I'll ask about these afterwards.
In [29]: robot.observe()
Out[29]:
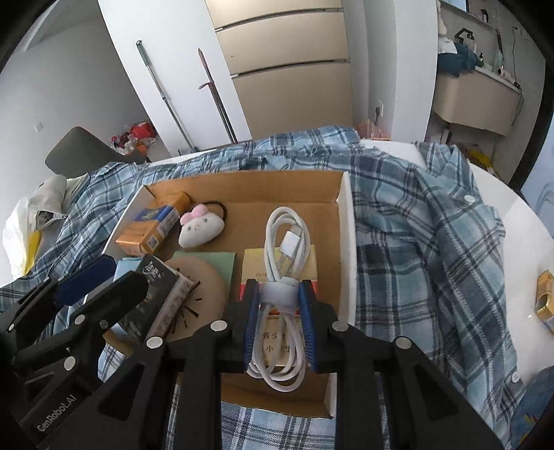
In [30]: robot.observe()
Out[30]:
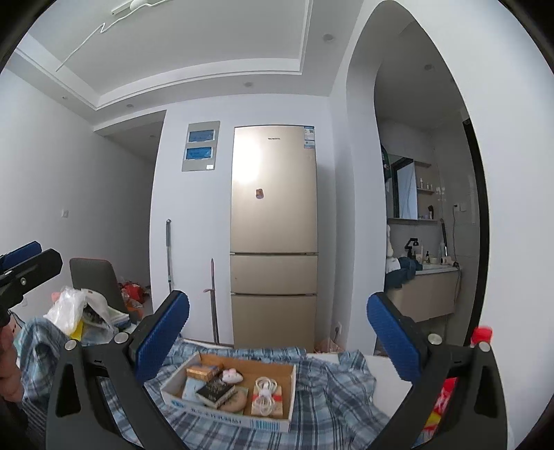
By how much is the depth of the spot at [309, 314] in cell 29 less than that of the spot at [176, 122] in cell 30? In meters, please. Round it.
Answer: 1.70 m
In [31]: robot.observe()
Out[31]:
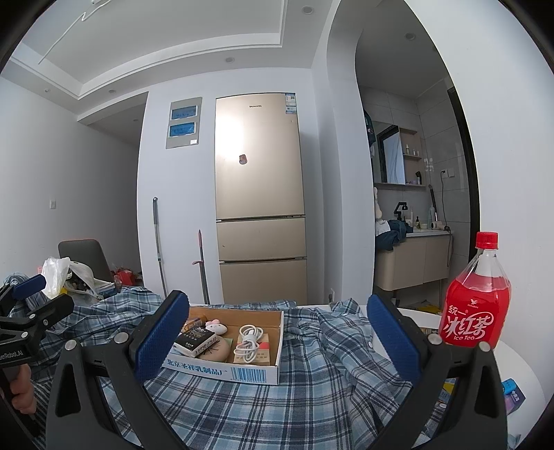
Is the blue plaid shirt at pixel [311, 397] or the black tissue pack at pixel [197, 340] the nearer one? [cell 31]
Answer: the blue plaid shirt
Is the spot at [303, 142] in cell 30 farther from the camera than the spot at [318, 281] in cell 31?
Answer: no
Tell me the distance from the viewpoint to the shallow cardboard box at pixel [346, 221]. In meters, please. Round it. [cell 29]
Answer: 0.15 m
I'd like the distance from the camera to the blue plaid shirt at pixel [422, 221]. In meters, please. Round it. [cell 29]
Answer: 0.14 m
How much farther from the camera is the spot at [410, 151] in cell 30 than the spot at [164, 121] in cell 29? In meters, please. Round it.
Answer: 0.36 m
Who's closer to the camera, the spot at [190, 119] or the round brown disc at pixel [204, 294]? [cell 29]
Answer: the round brown disc at pixel [204, 294]
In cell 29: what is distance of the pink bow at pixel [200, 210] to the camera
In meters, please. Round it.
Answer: 0.19 m
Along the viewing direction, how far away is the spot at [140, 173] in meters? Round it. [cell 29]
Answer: 0.32 m
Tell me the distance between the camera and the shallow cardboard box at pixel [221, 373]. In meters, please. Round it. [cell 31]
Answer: 0.25 m
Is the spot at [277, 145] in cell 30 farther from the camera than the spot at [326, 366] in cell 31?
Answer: yes
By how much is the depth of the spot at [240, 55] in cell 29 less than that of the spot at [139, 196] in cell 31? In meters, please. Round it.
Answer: 1.02 m
